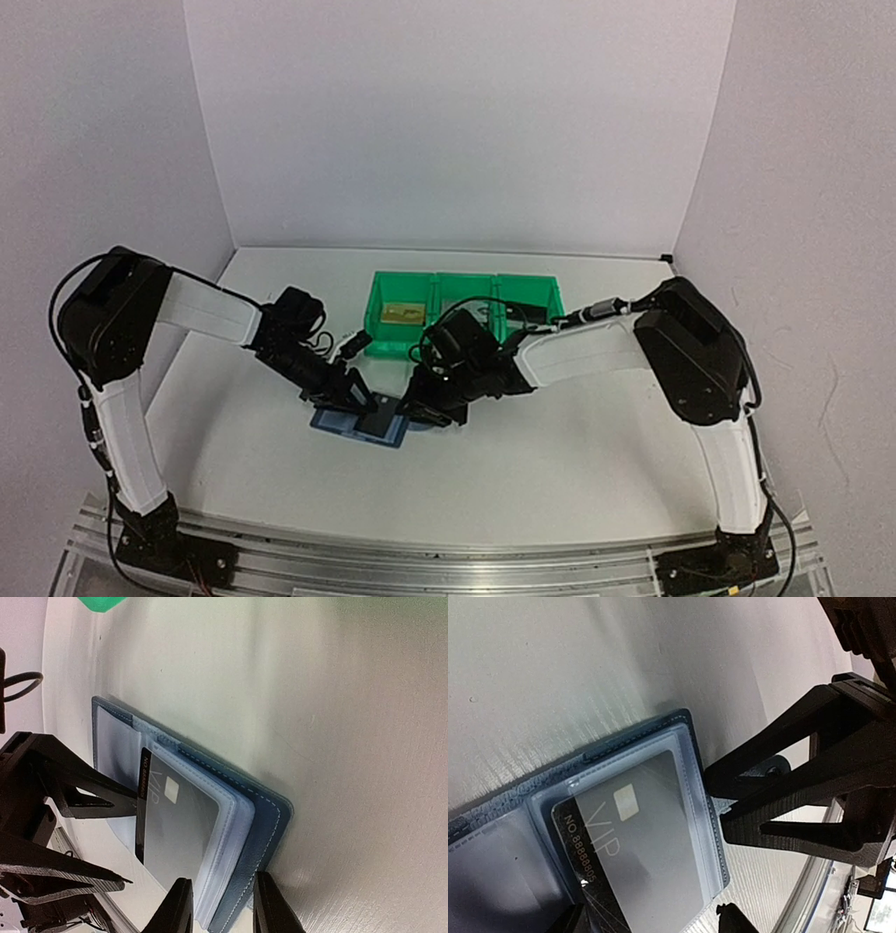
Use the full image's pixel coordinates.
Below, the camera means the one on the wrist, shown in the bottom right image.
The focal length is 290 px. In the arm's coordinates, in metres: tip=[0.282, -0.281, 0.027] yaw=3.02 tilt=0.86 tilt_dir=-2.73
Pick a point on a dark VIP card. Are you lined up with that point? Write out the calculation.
Dark VIP card: at (634, 852)
Going straight down, the gripper lands at: (621, 904)
Offset right in the picture: about 0.007 m
Offset up in the picture: about 0.021 m
Picture right, in the arm's axes = (cos(yaw), sin(yaw)) = (cos(3.02), sin(3.02)) = (-0.993, 0.121)
Picture up, in the arm's axes = (-sin(yaw), cos(yaw)) = (-0.121, -0.993)
Move = offset right * picture right + offset up * picture up = 0.007 * (-0.993, 0.121) + 0.021 * (-0.121, -0.993) = (-0.009, -0.020) m
Goal = tip + move = (0.282, -0.281) + (-0.009, -0.020) = (0.273, -0.301) m
Distance to move = sqrt((-0.009)^2 + (-0.020)^2) = 0.022 m
Lined up (within 0.02 m)? 0.022 >= 0.02, so no
